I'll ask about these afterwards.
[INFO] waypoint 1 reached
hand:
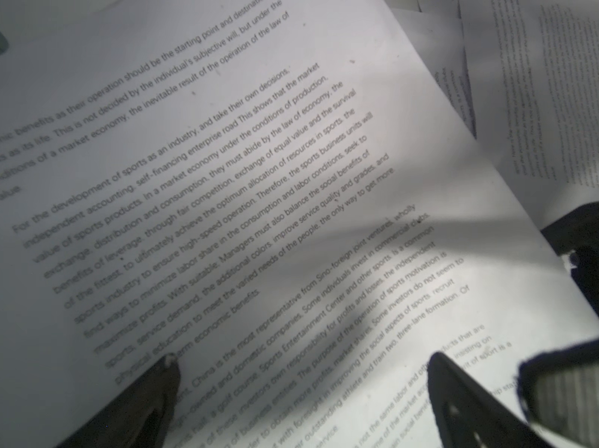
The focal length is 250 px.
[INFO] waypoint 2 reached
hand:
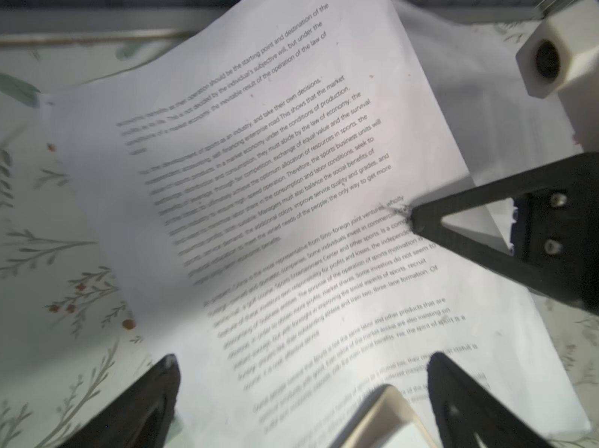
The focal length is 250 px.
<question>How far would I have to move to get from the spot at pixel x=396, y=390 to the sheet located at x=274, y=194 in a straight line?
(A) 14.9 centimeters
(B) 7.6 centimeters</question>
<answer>A</answer>
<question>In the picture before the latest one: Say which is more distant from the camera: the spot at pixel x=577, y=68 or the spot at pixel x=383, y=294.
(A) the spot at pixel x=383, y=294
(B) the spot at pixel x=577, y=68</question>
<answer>B</answer>
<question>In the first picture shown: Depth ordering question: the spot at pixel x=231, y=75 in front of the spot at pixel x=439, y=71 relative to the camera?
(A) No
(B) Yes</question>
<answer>B</answer>
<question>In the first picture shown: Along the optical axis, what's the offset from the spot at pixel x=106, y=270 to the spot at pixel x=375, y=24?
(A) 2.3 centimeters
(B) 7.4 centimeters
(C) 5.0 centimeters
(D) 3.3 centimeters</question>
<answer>C</answer>
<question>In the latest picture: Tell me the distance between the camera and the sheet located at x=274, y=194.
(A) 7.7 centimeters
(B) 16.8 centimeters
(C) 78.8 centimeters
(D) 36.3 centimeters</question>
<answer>B</answer>
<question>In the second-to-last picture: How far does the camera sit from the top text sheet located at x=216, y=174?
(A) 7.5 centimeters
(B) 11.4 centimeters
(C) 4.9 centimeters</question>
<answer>B</answer>
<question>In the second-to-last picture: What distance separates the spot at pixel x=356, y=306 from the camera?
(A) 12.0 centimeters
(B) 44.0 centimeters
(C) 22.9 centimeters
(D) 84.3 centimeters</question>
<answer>A</answer>
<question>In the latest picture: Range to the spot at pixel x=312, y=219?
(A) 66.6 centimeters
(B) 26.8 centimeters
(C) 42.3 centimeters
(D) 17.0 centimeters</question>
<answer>D</answer>
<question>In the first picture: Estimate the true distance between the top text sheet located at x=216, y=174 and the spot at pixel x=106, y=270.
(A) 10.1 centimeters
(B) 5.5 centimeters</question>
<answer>B</answer>
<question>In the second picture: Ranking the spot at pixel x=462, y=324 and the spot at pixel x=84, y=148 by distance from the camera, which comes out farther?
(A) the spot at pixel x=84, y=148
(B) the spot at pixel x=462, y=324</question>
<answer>B</answer>
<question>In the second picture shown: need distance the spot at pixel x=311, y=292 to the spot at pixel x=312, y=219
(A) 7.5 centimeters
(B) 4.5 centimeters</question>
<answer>B</answer>
